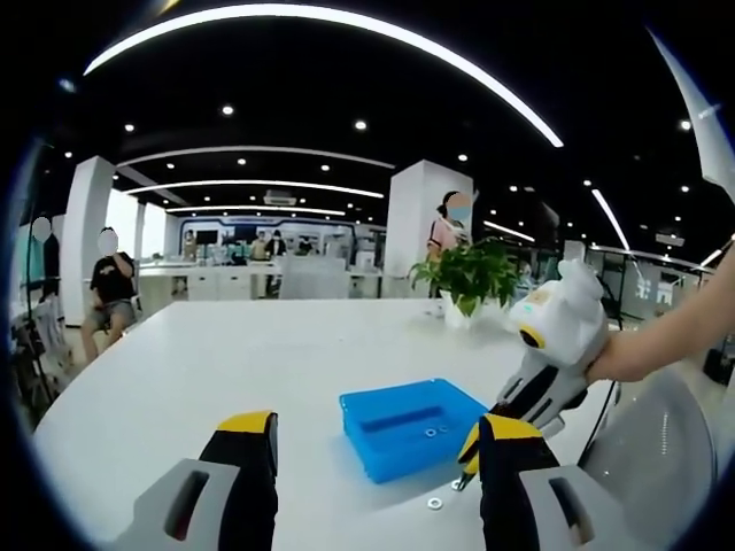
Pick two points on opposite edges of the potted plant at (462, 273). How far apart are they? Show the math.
True span ≈ 22.2 cm
Edge pixels: (448, 250), (482, 306)
Span in pixels = √((482 − 448)² + (306 − 250)²) = 66 px
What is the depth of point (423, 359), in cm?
55.3
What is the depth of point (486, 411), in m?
0.267
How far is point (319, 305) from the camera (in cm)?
102.9
